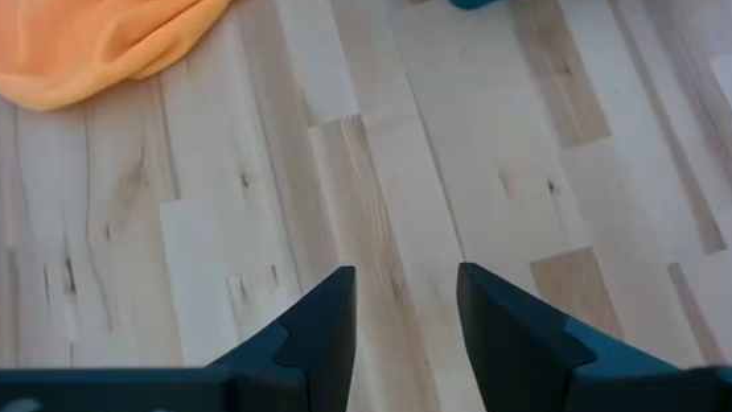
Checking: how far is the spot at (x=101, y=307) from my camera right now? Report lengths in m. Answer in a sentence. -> In this image, the depth of the spot at (x=101, y=307) is roughly 0.328 meters.
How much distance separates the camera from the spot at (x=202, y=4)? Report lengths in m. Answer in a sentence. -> The spot at (x=202, y=4) appears at a camera distance of 0.353 meters.
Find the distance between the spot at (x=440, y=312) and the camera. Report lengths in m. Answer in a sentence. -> From the look of it, the spot at (x=440, y=312) is 0.305 meters from the camera.
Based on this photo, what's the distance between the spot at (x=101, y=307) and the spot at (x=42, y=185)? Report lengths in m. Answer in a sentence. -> The segment joining the spot at (x=101, y=307) and the spot at (x=42, y=185) has a length of 0.118 meters.
